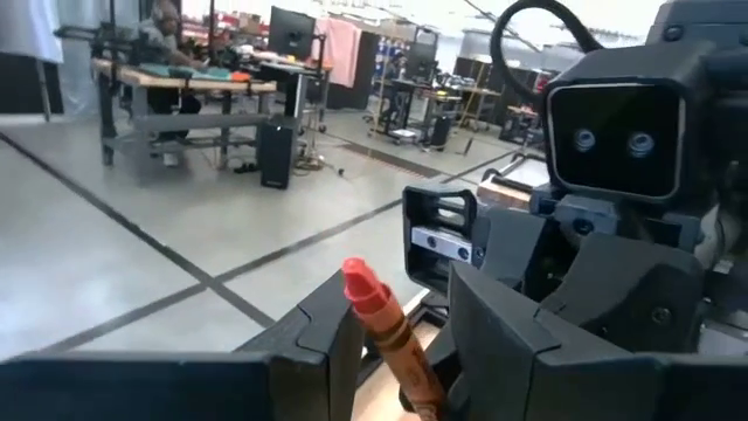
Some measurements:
How far apart sideways are the gripper tips and the orange-red crayon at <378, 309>, and in what direction? Spell it out. Left: ten millimetres.
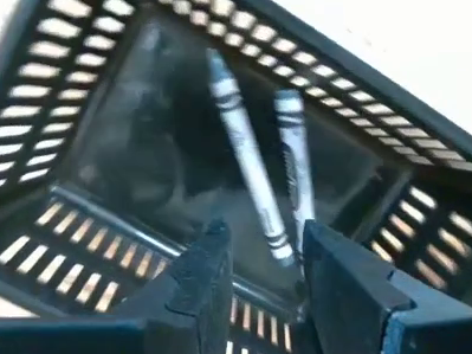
How far apart sideways are the gripper tips and the grey-white crayon at <222, 82>, and in what direction? Spell it out. Left: sixteen millimetres.
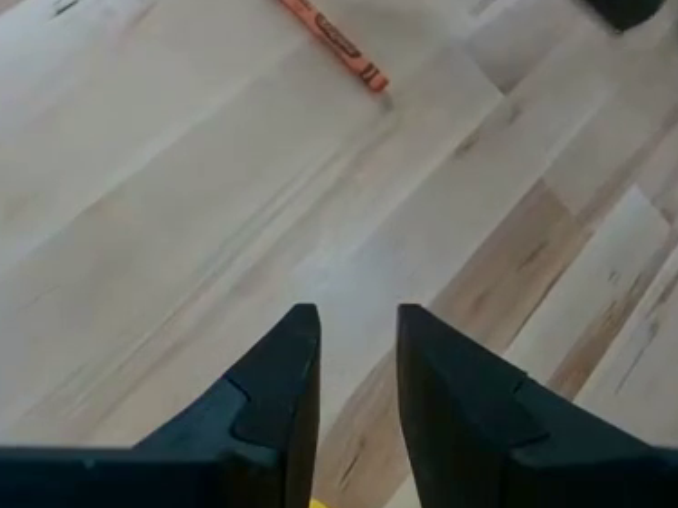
How far apart sideways are the gripper tips and the orange-red crayon, and in what direction? Spell it out. Left: three millimetres.
